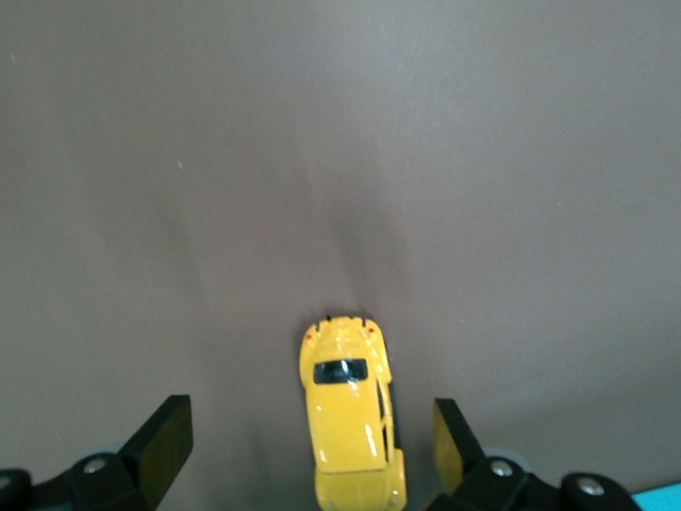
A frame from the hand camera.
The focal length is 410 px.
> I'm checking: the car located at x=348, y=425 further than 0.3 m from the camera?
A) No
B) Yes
A)
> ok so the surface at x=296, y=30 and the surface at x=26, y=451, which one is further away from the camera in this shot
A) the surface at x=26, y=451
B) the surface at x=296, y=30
A)
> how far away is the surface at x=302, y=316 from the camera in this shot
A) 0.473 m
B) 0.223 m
B)
